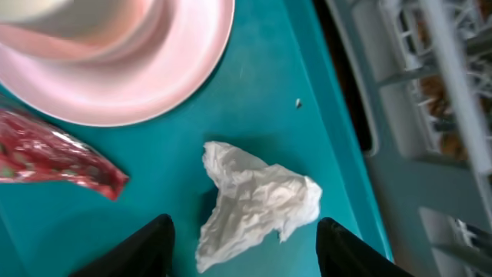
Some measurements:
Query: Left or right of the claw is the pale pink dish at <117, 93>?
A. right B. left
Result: B. left
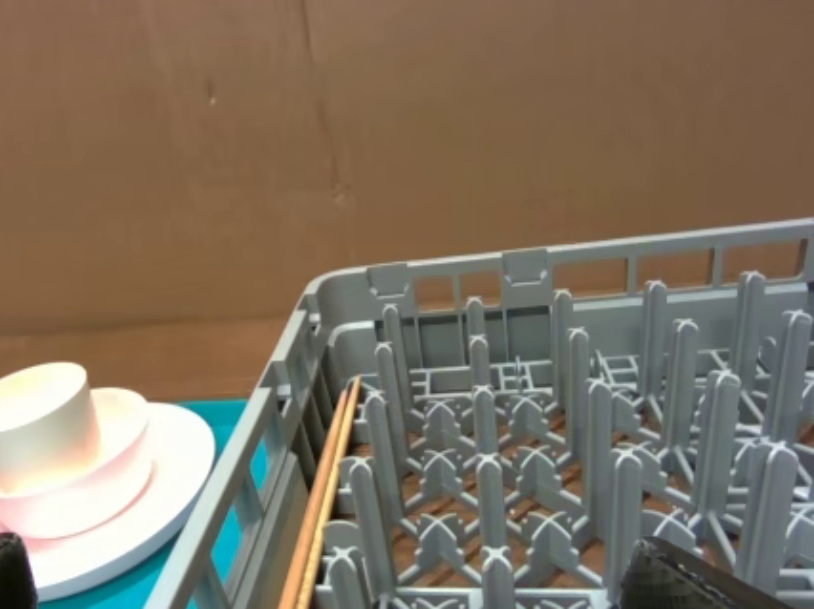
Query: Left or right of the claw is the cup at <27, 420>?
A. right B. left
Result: B. left
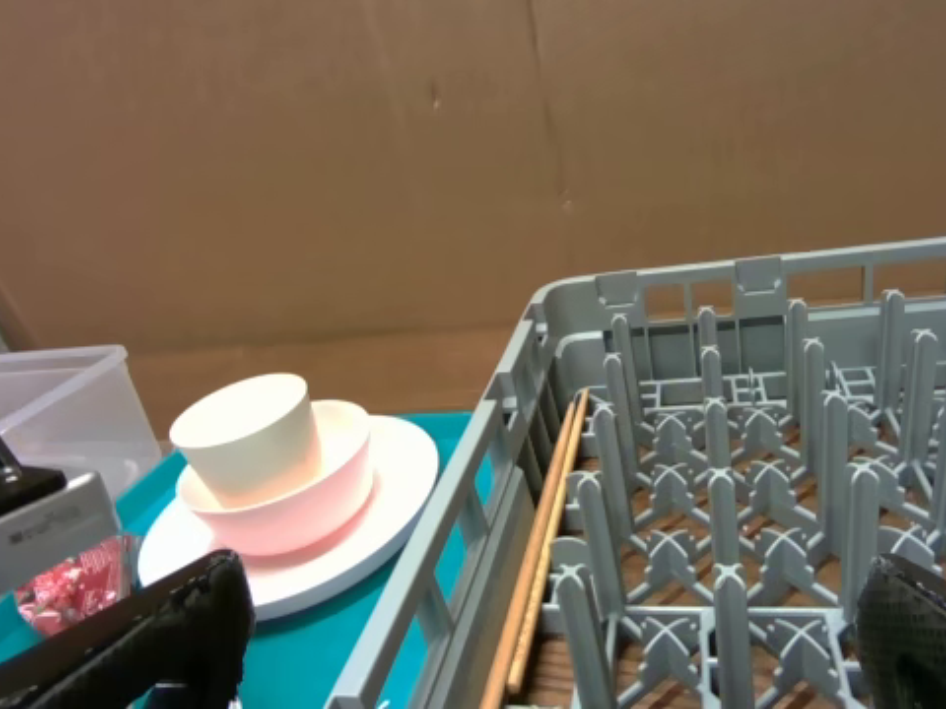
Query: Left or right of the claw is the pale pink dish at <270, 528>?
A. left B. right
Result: A. left
